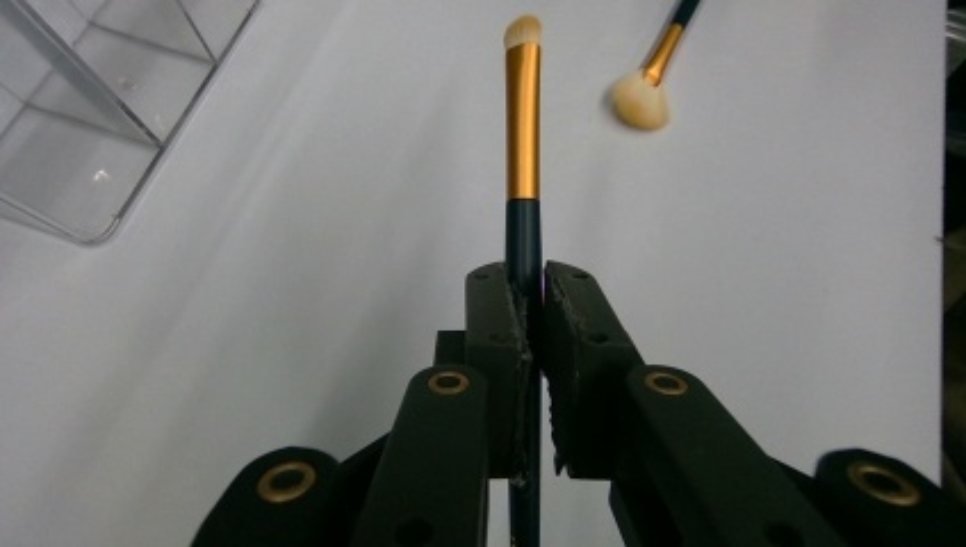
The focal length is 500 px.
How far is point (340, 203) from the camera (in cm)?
18.5
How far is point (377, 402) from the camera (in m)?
0.164
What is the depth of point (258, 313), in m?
0.170
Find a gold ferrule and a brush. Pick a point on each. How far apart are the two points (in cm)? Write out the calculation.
Gold ferrule: at (525, 53), depth ≈ 9.0 cm
Brush: at (639, 96), depth ≈ 20.1 cm
Offset in the image plane ≈ 6.4 cm
Depth offset = 20.1 - 9.0 = 11.1 cm
Distance = √(offset in the image plane² + depth offset²) = √(6.4² + 11.1²) = 12.8 cm
